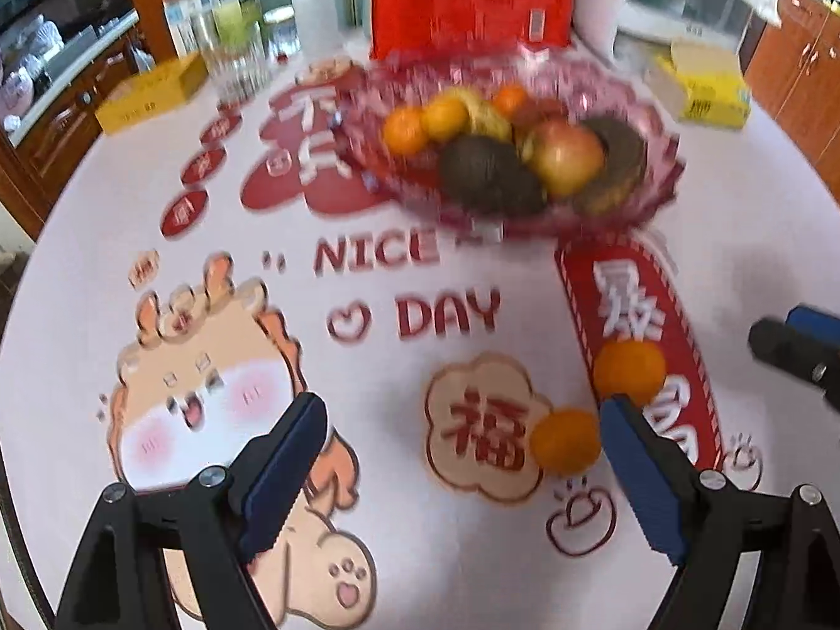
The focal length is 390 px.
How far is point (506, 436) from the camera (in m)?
0.215
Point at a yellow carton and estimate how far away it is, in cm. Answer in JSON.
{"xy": [699, 82], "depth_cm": 37.2}
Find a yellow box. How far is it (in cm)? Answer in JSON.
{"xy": [171, 82], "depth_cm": 36.8}
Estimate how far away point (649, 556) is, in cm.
17.5
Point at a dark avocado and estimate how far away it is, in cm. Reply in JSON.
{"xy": [483, 173], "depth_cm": 24.4}
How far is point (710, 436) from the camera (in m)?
0.214
